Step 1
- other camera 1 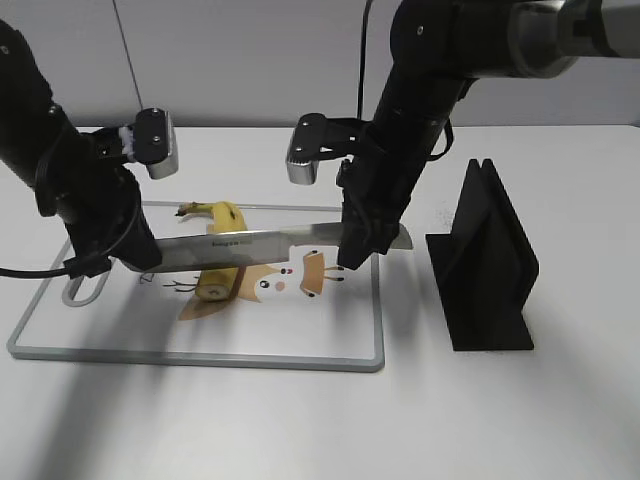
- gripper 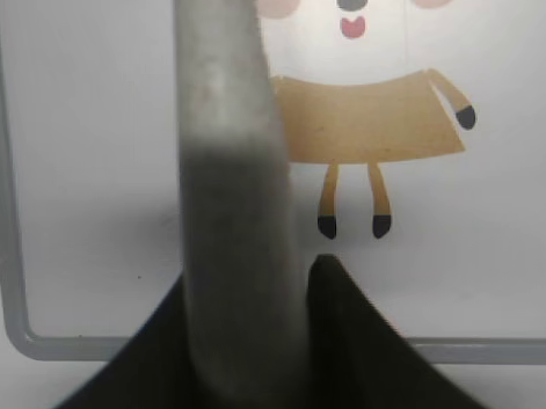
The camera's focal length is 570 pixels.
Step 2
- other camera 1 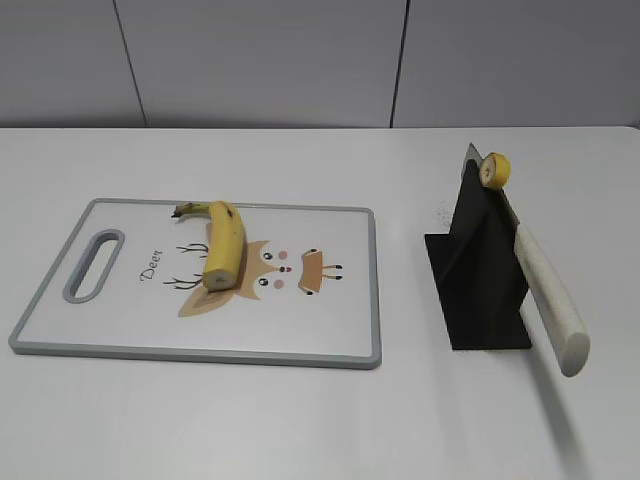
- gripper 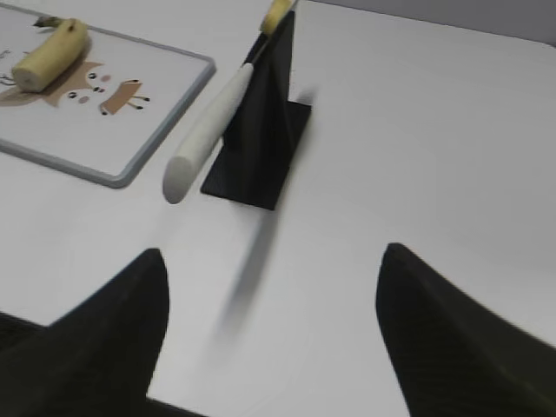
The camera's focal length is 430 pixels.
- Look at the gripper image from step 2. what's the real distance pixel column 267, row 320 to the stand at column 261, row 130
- My estimate is 17.7cm.
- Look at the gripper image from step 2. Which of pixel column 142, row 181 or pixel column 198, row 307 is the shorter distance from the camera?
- The closer one is pixel column 198, row 307.
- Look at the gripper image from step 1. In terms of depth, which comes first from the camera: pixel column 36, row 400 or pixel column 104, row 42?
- That's pixel column 104, row 42.
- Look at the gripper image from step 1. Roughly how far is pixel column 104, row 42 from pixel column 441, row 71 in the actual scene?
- Straight line: 9.8cm.
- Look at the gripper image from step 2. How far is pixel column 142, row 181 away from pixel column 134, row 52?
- My estimate is 21.3cm.
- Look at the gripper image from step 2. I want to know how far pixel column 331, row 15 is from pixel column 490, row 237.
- Best guess: 39.8cm.
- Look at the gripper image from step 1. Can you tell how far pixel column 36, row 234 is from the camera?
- Around 18.5cm.
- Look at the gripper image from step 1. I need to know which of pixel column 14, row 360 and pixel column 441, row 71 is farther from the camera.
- My answer is pixel column 14, row 360.
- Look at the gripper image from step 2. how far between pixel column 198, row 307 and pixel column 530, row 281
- Around 30.0cm, point to point.
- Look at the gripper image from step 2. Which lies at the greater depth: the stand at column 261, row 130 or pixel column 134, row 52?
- Pixel column 134, row 52 is further away.
